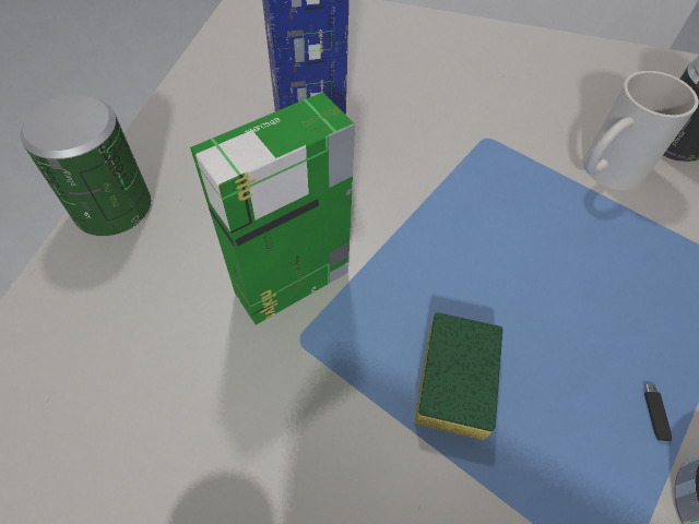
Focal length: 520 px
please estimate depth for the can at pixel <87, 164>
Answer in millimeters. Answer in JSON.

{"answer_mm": 419}

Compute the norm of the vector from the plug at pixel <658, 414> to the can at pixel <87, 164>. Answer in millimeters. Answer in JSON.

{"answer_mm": 493}

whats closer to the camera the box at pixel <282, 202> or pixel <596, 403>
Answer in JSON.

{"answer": "box at pixel <282, 202>"}

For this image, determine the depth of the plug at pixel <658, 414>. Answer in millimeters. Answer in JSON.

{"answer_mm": 408}

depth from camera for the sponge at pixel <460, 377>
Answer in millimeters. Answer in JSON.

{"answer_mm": 394}

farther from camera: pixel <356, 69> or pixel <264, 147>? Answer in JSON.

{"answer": "pixel <356, 69>"}

